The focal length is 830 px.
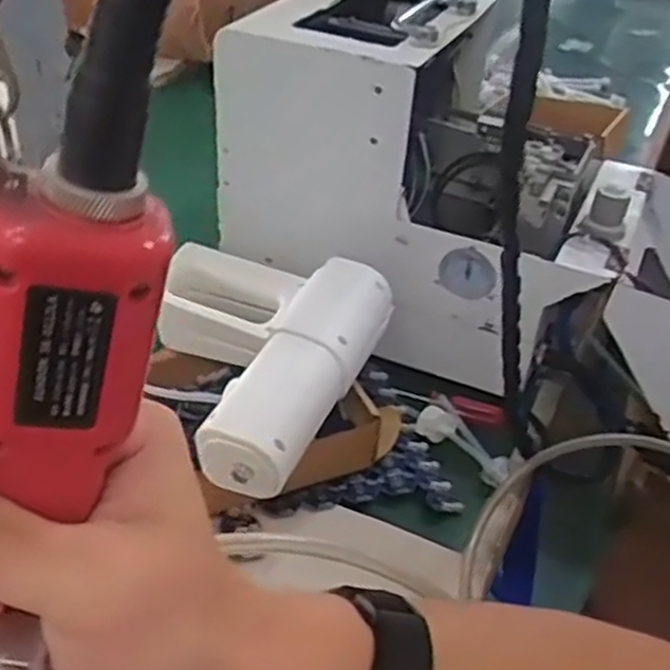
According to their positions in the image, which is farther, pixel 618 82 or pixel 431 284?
pixel 618 82

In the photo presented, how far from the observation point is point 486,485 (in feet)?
2.121

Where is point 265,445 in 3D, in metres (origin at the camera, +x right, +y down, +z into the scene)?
(-0.044, 0.070, 0.519)

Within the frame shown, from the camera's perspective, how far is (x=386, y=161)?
25.76 inches

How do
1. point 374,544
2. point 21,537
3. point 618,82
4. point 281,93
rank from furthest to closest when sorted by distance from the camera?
1. point 618,82
2. point 281,93
3. point 374,544
4. point 21,537

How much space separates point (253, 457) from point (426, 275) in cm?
25.4

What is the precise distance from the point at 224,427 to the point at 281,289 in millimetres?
173

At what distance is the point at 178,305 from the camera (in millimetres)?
634

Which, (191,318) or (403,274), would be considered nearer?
(191,318)

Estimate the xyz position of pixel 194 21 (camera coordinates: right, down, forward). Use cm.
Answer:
(-21.6, -48.1, 129.4)

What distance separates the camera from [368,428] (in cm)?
61.3

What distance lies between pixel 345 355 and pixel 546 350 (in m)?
0.224

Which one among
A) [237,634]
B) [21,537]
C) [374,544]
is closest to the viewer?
[21,537]

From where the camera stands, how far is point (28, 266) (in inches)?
6.38

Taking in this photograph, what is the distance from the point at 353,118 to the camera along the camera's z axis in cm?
64.5

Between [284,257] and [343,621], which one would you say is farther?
[284,257]

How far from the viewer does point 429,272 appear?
0.694 m

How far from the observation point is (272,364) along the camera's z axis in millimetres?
569

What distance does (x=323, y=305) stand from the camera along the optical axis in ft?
2.007

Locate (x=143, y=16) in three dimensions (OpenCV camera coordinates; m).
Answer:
(-0.036, -0.060, 0.158)

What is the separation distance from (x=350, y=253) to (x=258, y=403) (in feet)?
0.720

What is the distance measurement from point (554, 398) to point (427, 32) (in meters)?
0.345

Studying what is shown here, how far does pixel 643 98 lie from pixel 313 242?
3.270ft
